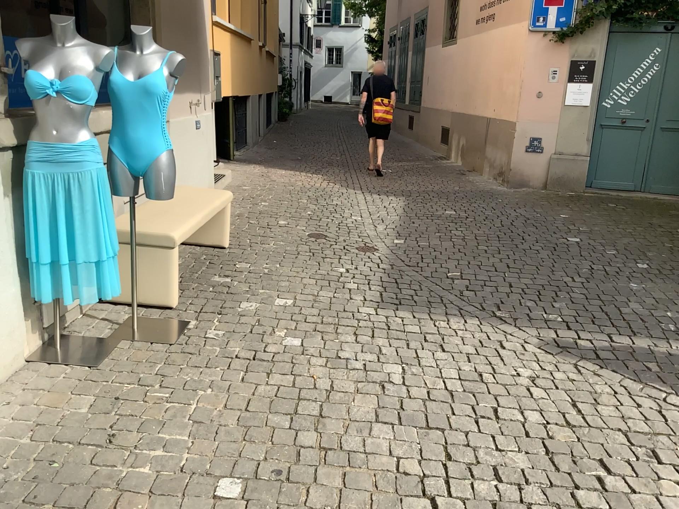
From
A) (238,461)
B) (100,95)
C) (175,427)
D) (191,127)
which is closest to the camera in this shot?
(238,461)

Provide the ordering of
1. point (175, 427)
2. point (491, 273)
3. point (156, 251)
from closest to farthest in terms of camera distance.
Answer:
point (175, 427) < point (156, 251) < point (491, 273)

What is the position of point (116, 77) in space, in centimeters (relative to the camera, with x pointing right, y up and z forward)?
(-102, 84, 266)

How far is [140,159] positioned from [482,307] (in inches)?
94.6

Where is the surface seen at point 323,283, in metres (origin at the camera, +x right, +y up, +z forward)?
(-0.08, -0.21, 4.12)

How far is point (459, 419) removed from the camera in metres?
2.53

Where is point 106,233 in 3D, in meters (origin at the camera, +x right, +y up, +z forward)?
(-1.06, 0.10, 2.63)

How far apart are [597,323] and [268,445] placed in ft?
8.17

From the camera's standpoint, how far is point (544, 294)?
4.16m

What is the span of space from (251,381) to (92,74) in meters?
1.56

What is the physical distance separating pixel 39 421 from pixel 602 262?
4465mm

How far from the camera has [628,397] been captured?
282cm

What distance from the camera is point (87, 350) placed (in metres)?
2.83

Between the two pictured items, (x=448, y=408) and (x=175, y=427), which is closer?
(x=175, y=427)

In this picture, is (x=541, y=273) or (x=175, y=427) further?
(x=541, y=273)

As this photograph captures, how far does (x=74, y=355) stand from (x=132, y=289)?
20.1 inches

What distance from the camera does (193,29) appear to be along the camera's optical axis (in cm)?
451

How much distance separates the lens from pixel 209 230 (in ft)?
14.5

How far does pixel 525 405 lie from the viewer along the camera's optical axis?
268 centimetres

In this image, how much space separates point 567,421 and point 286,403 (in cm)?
128

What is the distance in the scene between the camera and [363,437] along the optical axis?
2330 mm

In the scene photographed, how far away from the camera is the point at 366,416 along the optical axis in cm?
248
